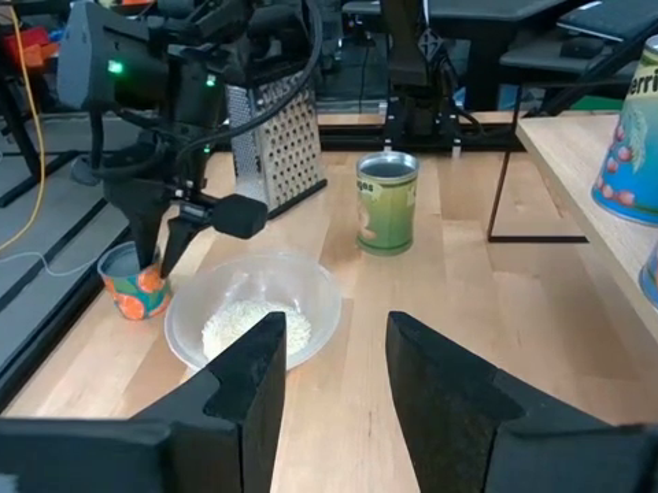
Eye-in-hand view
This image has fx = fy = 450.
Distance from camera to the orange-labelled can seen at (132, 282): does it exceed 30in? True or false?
False
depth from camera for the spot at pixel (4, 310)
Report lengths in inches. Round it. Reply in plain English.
Measured from the camera, the spot at pixel (4, 310) is 69in away.
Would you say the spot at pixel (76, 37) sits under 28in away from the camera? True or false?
True
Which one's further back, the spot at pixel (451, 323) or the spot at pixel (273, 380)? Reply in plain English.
Of the two, the spot at pixel (451, 323) and the spot at pixel (273, 380), the farther is the spot at pixel (451, 323).
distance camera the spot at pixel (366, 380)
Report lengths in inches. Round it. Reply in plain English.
The spot at pixel (366, 380) sits 15in from the camera.
